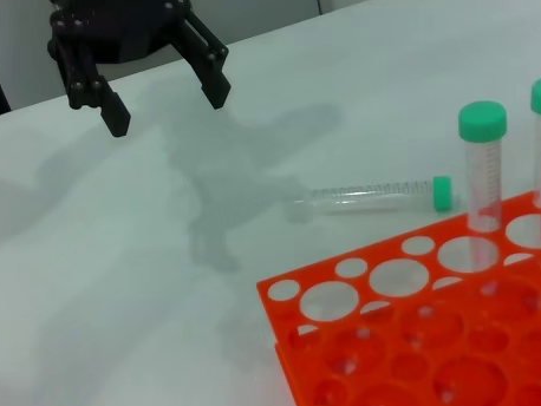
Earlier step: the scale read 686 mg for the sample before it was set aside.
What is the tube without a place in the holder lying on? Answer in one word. Table
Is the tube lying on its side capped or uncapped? Capped
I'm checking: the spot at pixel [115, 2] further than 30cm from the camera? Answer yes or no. yes
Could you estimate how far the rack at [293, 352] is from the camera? 34.3cm
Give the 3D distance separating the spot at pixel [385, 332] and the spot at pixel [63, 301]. 26.8cm
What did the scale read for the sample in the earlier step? The scale read 686 mg for the sample.
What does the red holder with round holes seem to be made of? It seems to be made of plastic.
